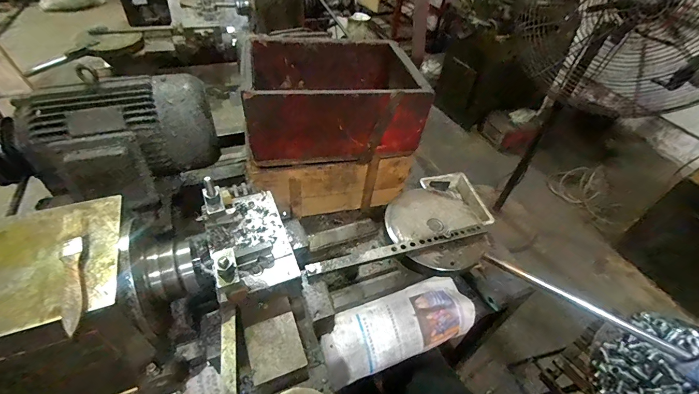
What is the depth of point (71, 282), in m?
0.315
